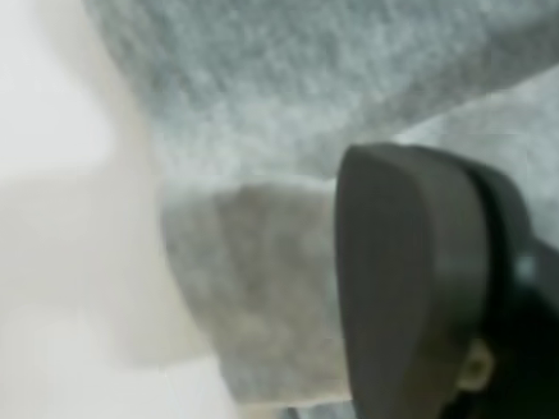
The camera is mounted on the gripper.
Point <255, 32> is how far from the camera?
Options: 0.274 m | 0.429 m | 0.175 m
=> 0.175 m
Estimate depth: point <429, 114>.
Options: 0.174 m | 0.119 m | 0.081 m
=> 0.174 m
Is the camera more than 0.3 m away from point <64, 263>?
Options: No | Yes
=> No
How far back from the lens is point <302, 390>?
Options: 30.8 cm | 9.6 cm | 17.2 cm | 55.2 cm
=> 17.2 cm
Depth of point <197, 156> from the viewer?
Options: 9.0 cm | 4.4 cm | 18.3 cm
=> 18.3 cm
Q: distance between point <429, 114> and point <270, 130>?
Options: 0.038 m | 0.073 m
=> 0.038 m
